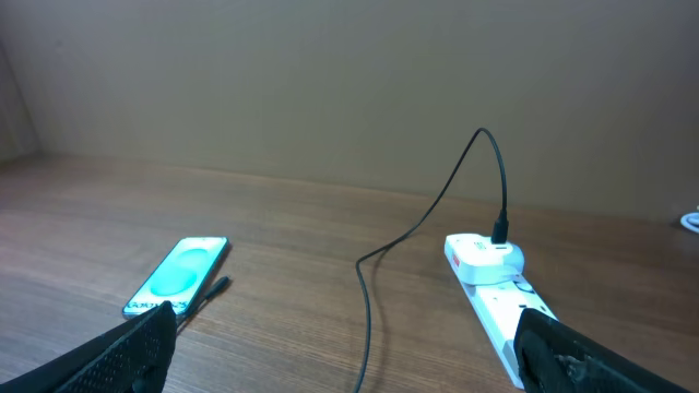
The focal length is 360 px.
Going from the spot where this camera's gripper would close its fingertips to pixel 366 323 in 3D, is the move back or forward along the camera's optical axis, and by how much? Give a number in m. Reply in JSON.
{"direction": "forward", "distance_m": 0.252}

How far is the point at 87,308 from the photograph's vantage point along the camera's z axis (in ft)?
1.206

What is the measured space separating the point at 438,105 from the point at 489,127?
0.087m

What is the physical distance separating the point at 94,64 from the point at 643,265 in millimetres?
1014

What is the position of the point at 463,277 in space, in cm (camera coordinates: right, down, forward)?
(12.2, 8.6, 36.8)

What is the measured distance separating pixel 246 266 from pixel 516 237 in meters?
0.366

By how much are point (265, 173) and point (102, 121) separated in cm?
42.0

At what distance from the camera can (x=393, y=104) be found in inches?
22.96

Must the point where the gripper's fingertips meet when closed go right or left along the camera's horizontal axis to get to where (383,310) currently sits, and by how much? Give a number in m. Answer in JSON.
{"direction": "right", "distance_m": 0.039}

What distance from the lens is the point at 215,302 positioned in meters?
0.375

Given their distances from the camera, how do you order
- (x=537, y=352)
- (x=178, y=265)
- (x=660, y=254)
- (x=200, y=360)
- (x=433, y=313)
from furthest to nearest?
(x=660, y=254) → (x=178, y=265) → (x=433, y=313) → (x=200, y=360) → (x=537, y=352)

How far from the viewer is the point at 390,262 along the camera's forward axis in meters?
0.442

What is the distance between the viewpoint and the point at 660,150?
49.7 cm

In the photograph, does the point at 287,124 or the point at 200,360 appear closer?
the point at 200,360

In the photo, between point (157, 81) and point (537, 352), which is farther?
point (157, 81)

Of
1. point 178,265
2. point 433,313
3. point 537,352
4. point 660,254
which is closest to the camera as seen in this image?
point 537,352

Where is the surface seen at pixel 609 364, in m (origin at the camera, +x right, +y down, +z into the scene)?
(0.048, 0.031, 0.064)

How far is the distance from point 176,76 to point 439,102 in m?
0.505

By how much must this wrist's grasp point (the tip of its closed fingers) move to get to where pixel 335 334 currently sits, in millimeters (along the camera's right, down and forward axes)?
(-10, 97, 239)

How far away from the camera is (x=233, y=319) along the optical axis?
35.3 cm

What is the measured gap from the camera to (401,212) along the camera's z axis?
564mm

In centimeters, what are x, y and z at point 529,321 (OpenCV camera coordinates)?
(4.6, 3.2, 8.9)

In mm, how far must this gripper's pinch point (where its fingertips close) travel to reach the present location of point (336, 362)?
238

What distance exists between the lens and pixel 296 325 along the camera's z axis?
0.345 m

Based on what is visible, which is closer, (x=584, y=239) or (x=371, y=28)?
(x=584, y=239)

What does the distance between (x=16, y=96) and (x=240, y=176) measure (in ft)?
1.996

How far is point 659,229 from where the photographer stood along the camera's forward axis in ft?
1.673
